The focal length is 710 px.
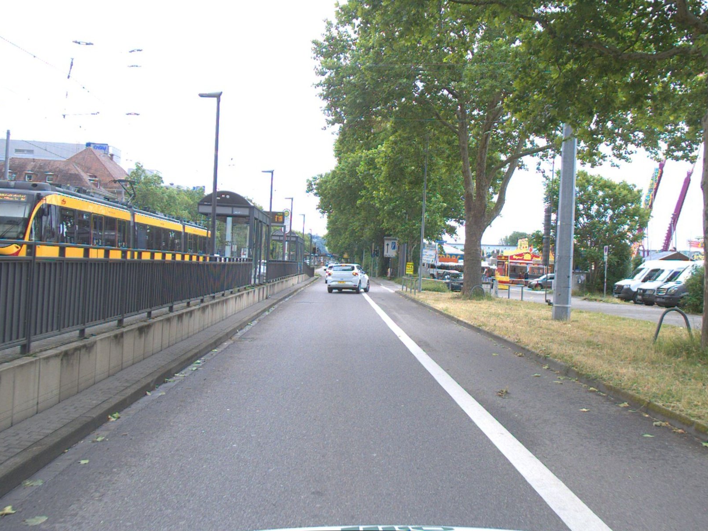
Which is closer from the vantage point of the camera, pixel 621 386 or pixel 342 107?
pixel 621 386

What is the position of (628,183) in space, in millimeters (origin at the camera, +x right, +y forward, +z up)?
(20611, 53516, 5888)

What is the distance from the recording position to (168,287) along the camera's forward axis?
11.6 meters

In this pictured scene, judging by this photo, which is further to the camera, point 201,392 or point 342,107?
point 342,107

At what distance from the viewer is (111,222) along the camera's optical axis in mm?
34267

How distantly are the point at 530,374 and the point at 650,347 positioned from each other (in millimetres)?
4024

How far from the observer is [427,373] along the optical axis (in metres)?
10.1

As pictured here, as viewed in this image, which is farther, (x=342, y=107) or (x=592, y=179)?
(x=592, y=179)

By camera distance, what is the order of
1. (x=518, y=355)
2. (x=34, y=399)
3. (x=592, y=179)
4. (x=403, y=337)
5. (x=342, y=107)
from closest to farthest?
(x=34, y=399)
(x=518, y=355)
(x=403, y=337)
(x=342, y=107)
(x=592, y=179)

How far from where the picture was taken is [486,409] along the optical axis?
759 cm

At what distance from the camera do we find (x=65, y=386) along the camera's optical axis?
6867 millimetres

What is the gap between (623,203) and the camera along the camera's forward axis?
52.0 m

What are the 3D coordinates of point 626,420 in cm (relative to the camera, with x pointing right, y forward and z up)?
(278, 727, -150)

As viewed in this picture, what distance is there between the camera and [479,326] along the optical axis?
671 inches

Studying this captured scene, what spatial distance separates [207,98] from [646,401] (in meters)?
12.4

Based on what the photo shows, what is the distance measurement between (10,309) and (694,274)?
2937 centimetres

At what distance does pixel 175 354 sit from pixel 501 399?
192 inches

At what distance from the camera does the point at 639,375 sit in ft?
29.8

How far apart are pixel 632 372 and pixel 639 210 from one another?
45929 millimetres

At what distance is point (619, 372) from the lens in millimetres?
9498

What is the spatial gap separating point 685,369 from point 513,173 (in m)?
25.1

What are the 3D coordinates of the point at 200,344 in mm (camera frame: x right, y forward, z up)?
(-2583, 12063, -1265)

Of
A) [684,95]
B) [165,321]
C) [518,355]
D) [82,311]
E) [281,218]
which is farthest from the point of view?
[281,218]
